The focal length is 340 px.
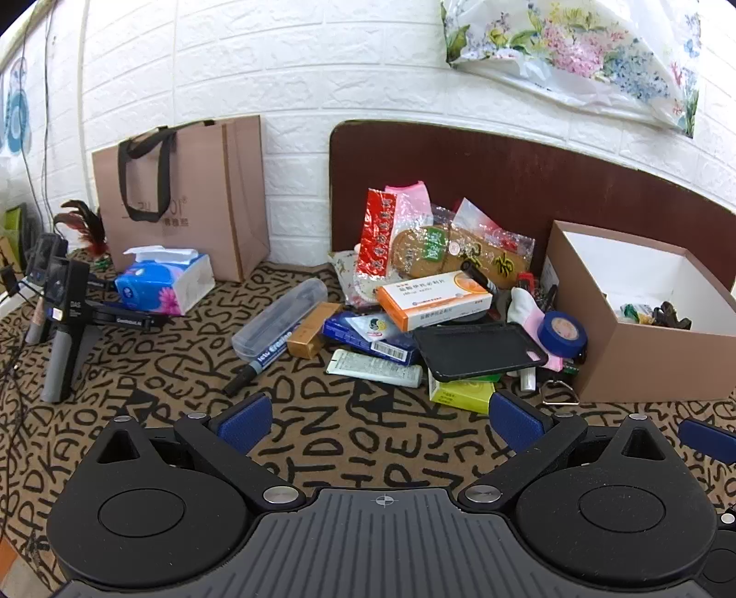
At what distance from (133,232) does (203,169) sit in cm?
20.8

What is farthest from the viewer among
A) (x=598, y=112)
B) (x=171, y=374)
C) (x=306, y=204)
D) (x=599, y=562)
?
(x=306, y=204)

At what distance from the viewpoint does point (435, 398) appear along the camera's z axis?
0.323m

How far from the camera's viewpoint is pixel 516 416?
0.113 meters

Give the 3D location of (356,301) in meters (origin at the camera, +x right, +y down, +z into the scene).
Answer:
(-0.029, -0.013, 0.409)

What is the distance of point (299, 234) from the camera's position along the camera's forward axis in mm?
604

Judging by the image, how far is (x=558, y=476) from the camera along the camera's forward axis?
63 mm

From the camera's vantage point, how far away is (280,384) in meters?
0.360

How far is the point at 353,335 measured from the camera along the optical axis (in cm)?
38.3

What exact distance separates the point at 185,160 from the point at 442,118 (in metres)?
0.402

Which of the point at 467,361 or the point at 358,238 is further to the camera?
the point at 358,238

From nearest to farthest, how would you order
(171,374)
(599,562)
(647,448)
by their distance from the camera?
(599,562)
(647,448)
(171,374)

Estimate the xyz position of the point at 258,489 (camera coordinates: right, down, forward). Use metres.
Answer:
(-0.026, 0.037, 0.062)

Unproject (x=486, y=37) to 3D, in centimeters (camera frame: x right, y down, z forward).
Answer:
(14.8, -38.8, 35.1)

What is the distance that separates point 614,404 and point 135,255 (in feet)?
2.600

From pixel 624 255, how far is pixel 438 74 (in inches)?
17.08

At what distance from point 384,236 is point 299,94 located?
30.7 centimetres

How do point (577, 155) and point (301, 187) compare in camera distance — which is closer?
point (577, 155)

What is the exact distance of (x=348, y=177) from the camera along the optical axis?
523mm

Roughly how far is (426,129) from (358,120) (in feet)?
0.350

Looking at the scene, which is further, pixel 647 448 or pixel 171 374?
pixel 171 374

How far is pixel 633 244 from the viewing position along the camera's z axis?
47.3cm

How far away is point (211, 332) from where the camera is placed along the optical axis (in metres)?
0.426
